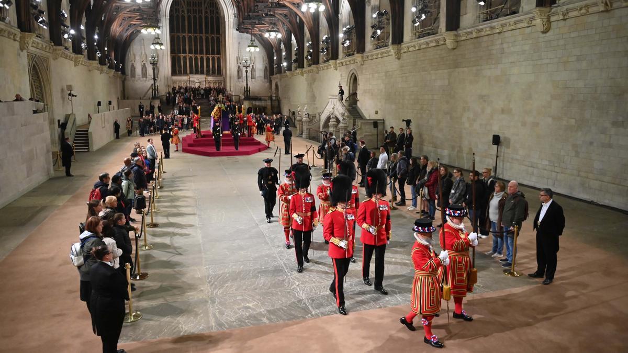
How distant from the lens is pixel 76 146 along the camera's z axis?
77.8 feet

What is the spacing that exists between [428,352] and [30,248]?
780cm

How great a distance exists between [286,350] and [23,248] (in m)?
6.54

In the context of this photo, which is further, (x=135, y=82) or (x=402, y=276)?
(x=135, y=82)

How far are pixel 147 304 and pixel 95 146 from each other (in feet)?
68.6

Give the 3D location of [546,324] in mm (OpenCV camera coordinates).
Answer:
(2930, 1865, 5523)

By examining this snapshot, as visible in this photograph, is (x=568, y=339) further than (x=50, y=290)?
No

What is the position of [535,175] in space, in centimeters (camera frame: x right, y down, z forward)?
(687, -2, 1362)

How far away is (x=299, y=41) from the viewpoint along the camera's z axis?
3800 centimetres

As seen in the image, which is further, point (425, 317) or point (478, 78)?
point (478, 78)

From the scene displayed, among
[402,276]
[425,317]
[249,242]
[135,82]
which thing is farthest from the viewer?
[135,82]

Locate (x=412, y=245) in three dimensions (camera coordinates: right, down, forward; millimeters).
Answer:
(1958, 1360, 8703)

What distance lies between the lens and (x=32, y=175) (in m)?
14.2

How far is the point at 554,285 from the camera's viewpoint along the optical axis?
6.73m

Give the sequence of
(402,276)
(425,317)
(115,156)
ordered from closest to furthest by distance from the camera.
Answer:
(425,317) → (402,276) → (115,156)

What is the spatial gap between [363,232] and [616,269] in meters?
4.46

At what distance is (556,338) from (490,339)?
80 cm

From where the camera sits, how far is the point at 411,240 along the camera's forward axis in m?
8.93

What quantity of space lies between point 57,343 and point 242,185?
9.81 meters

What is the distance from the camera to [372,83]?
2531 centimetres

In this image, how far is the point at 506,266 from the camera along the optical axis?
7.51 metres

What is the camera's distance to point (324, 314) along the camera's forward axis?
19.2 ft

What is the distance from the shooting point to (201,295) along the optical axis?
6480 millimetres
